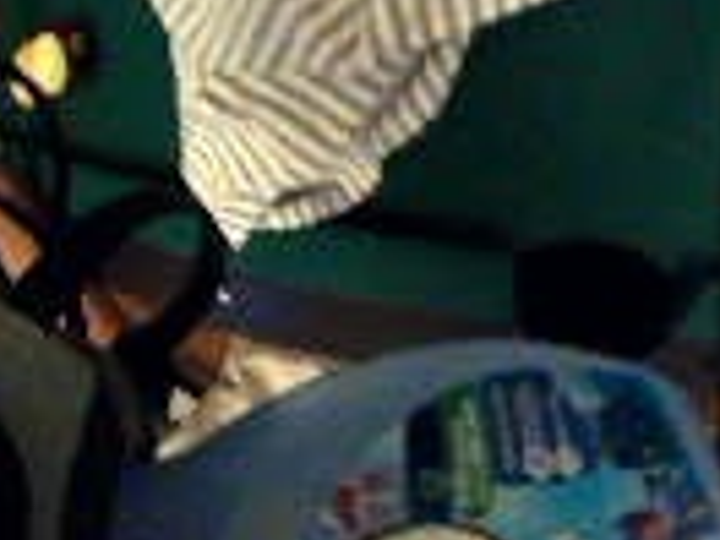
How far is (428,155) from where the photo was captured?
0.895 feet

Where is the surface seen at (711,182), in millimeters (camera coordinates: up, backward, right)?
(47, -206, 208)

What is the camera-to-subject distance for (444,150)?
0.265 meters

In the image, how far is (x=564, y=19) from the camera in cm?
18.4

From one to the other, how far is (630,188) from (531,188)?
0.062m

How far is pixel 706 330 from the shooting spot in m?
0.271

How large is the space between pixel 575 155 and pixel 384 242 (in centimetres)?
14.1

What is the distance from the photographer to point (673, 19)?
0.519 feet

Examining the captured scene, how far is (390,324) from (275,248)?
0.106m

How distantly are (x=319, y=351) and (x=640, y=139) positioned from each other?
31.2 cm

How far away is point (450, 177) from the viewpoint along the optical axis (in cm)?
27.7

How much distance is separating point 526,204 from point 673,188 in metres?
0.096

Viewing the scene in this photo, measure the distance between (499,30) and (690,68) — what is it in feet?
0.356

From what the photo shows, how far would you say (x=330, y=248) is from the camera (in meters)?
0.335

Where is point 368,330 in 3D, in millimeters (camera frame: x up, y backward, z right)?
(-47, -362, 5)

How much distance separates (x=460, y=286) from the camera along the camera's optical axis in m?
0.311

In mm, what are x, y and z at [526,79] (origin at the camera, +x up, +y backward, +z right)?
(103, -214, 85)

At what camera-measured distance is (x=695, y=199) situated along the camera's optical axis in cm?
21.7
